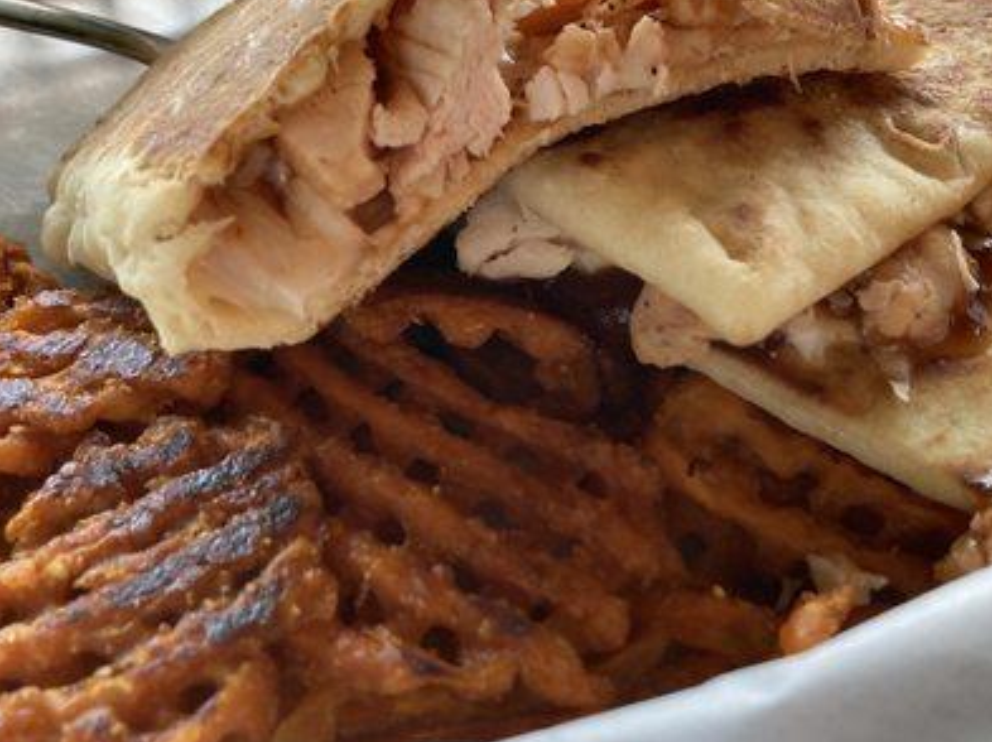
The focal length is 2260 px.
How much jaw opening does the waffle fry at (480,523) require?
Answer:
Approximately 5.5 cm.
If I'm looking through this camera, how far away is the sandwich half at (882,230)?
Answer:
Approximately 29.2 cm.
